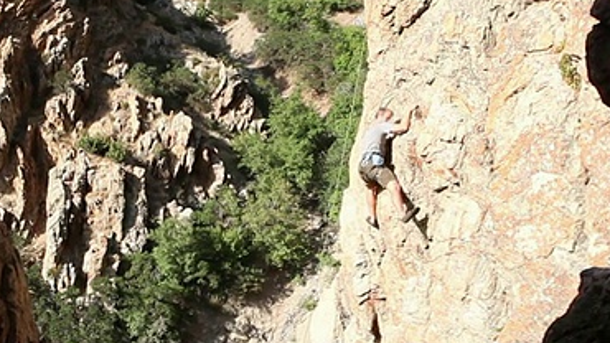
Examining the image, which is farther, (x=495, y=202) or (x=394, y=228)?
(x=394, y=228)

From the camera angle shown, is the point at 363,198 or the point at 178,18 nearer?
the point at 363,198

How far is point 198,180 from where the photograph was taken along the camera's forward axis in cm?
3375

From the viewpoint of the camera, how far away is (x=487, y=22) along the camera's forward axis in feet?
38.7

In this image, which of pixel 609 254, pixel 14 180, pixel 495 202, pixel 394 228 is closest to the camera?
pixel 609 254

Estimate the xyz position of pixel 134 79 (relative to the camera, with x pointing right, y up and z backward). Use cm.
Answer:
(-809, 434, -3329)

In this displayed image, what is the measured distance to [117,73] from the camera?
33.8 meters

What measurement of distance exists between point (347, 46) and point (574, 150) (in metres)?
31.5

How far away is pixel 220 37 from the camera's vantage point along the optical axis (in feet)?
142

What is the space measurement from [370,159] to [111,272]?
786 inches

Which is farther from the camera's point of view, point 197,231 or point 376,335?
point 197,231

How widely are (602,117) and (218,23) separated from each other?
3724cm

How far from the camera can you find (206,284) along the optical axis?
31135mm

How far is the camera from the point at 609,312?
484 centimetres

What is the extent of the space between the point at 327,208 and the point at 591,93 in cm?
2470

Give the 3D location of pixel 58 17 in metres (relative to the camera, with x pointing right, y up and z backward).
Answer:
(-11.25, 7.04, -31.84)

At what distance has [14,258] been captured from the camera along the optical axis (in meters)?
8.96

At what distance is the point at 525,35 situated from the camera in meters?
10.9

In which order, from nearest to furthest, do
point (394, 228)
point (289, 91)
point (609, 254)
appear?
1. point (609, 254)
2. point (394, 228)
3. point (289, 91)

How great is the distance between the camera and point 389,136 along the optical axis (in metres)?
13.4

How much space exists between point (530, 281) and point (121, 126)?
25.4m

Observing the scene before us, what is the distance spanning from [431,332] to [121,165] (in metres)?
21.9

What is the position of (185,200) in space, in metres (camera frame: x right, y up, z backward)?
(-5.61, -1.35, -32.99)
